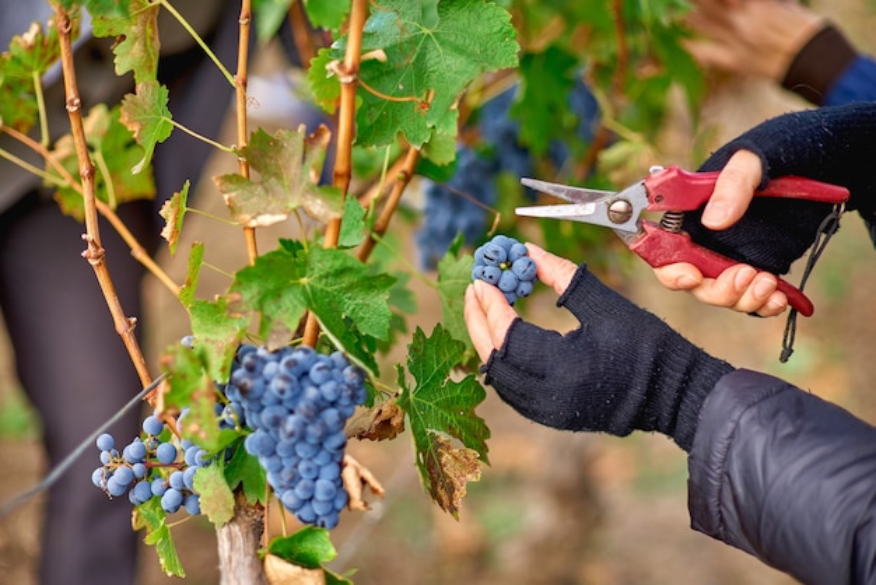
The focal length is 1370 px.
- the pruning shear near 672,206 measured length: 20.1 centimetres
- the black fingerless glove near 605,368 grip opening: 8.1 centimetres
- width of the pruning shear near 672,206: 6.2 centimetres
